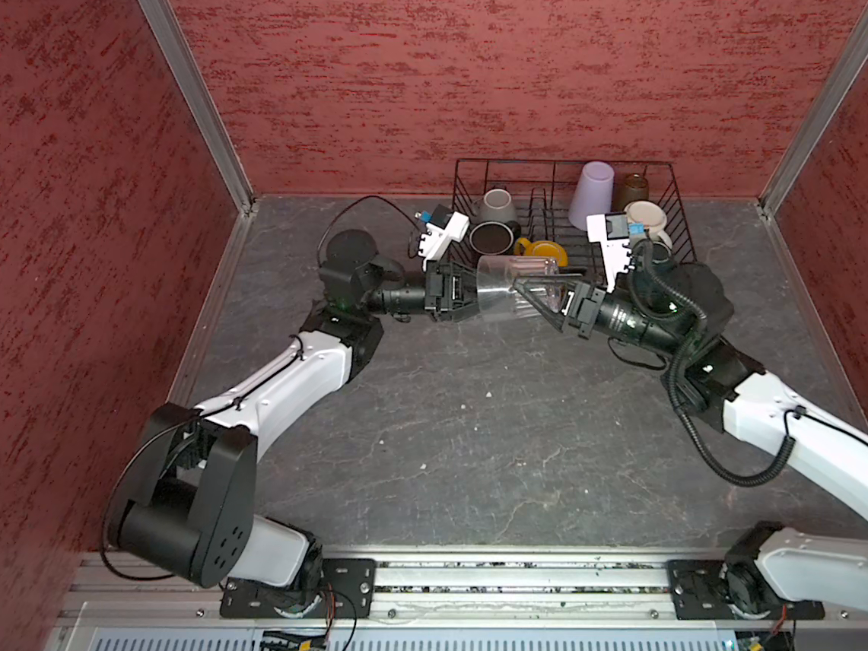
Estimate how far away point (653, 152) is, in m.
1.17
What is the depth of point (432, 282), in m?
0.66
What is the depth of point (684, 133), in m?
1.14
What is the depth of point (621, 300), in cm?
62.8
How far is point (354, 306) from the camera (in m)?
0.65
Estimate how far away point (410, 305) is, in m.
0.68
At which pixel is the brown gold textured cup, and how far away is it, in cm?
(635, 186), 112.9 cm
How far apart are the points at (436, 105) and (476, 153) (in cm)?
14.3
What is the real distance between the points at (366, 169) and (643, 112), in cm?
60.0
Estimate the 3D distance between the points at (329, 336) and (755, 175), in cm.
102.1
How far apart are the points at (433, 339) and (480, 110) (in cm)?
45.5
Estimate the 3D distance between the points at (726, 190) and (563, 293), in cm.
75.7
